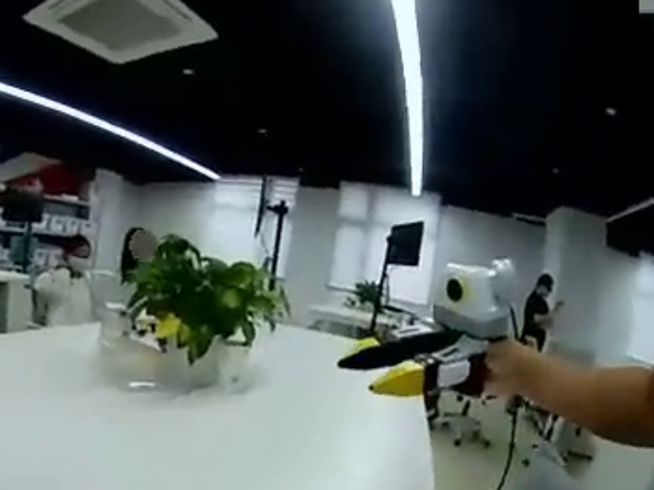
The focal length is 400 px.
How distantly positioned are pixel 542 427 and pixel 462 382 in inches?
148.40

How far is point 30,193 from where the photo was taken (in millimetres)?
3430

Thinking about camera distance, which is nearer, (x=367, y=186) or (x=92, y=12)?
(x=92, y=12)

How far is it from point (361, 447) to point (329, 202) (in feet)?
19.00

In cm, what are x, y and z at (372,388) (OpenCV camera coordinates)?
(4.3, 12.1, 32.7)

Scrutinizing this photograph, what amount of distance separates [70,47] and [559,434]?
5386mm

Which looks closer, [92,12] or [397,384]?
[397,384]

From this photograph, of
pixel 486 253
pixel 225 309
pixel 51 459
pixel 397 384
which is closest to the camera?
pixel 397 384

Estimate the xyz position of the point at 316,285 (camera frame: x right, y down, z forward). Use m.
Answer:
(-0.160, 0.616, 6.071)

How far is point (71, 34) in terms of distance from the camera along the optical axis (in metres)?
2.14

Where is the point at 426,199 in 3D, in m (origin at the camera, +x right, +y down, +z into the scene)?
(1.573, -0.752, 6.039)

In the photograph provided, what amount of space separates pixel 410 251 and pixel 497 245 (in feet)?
10.10

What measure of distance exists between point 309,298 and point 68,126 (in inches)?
178.24

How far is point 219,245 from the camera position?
591.8cm

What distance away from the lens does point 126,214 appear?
6.32 metres

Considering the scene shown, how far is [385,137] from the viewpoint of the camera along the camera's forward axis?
174.74 inches

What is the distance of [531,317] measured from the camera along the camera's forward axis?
13.513 ft

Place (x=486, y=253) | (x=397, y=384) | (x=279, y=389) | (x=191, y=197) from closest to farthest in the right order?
(x=397, y=384) → (x=279, y=389) → (x=486, y=253) → (x=191, y=197)

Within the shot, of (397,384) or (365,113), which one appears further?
(365,113)

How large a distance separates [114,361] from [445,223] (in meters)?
5.70

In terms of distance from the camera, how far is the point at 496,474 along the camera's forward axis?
7.855ft

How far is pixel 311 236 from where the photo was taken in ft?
20.59

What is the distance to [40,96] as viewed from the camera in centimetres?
321.5
